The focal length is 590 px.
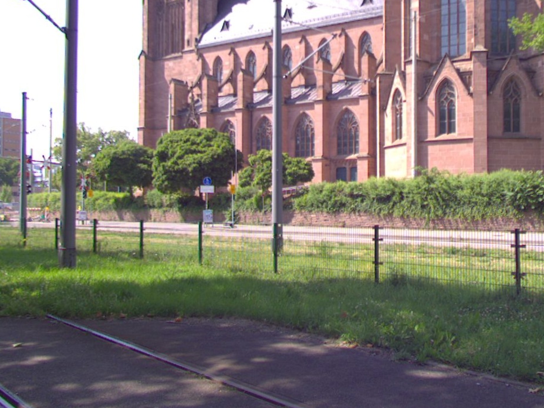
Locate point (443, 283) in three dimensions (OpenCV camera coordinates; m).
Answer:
(3.25, 1.45, 10.79)

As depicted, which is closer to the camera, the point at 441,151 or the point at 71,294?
the point at 71,294

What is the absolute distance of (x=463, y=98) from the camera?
128 ft

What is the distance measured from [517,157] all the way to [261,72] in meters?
35.3

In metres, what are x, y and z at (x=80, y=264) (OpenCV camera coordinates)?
(-4.55, 1.40, 14.76)

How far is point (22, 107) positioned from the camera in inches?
1257

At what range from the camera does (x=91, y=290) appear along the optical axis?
9500 mm

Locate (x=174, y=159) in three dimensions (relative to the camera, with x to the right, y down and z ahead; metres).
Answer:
(-7.90, -3.63, 49.64)

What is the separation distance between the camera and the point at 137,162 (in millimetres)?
59030

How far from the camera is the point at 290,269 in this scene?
13559mm

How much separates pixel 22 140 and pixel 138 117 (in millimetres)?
48410

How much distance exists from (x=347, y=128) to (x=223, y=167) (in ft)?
47.6

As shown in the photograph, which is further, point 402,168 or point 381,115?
point 381,115

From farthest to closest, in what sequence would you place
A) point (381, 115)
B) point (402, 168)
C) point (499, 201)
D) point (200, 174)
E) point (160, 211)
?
point (160, 211) → point (200, 174) → point (381, 115) → point (402, 168) → point (499, 201)

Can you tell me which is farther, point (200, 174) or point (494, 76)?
point (200, 174)

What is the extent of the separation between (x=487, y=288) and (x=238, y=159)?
43111 mm

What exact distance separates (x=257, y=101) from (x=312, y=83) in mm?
6474

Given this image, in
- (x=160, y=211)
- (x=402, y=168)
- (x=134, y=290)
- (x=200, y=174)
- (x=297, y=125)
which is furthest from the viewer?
(x=297, y=125)

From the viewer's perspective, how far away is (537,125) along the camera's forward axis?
1511 inches

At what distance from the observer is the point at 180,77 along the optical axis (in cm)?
7750

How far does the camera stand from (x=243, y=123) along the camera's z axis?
6315 centimetres

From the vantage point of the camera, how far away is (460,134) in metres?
39.1

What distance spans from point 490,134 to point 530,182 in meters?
10.1
